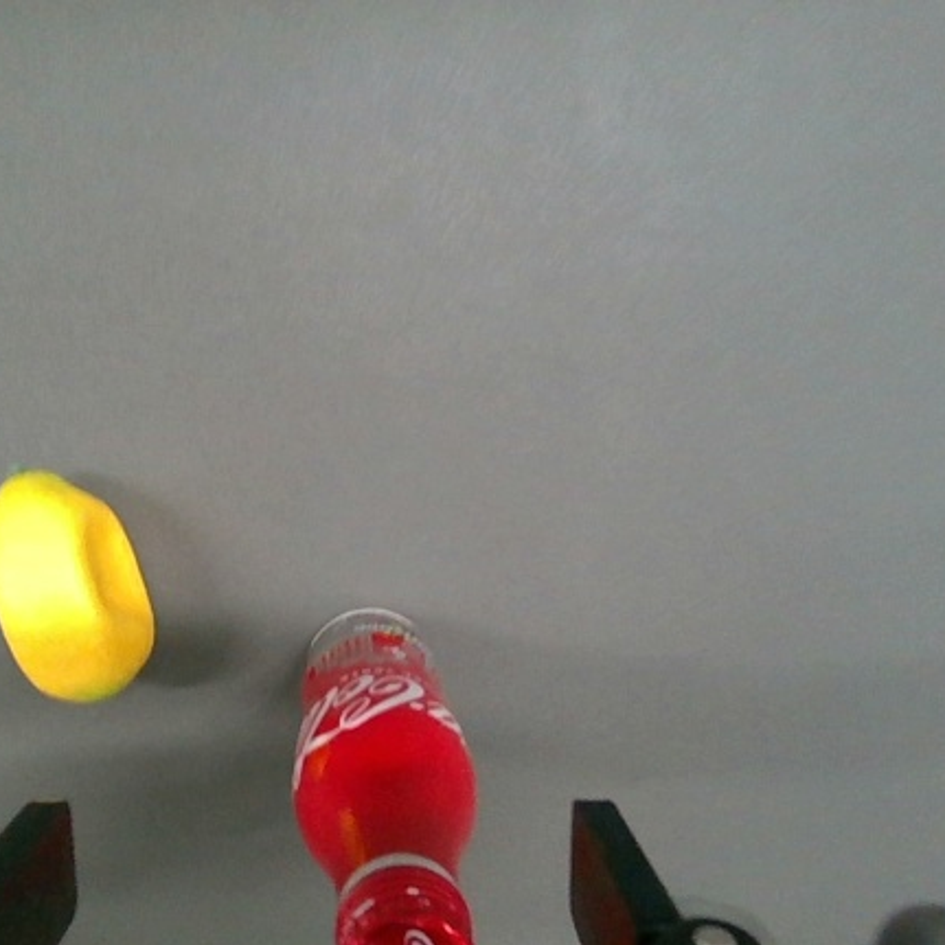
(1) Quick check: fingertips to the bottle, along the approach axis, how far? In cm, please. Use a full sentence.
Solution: Counting only the direction the gripper points, the bottle is ahead of the jaw tips by 4 cm.
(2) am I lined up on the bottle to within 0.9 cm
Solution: nope
